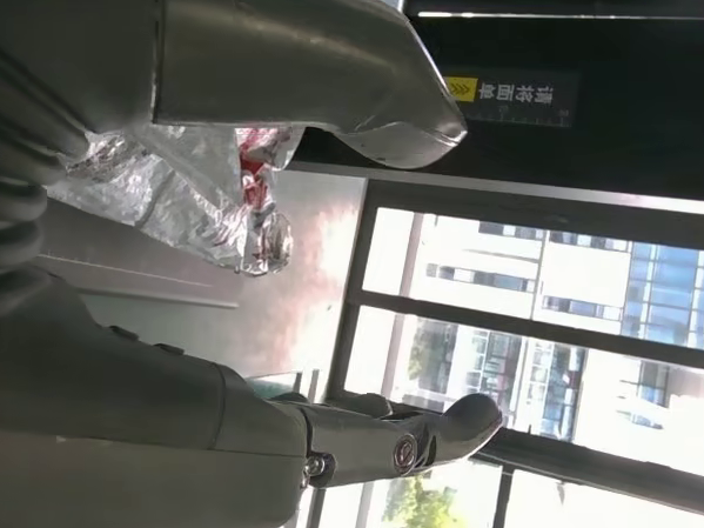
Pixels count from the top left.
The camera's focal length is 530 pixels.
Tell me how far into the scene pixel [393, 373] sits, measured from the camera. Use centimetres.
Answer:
about 267.1 centimetres
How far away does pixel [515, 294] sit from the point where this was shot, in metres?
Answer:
about 2.571 metres
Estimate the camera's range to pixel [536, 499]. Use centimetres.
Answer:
about 238.0 centimetres
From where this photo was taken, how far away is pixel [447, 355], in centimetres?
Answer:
about 263.6 centimetres
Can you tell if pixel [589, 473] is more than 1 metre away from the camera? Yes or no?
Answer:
yes
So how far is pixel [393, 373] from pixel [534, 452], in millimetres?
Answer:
about 760 millimetres
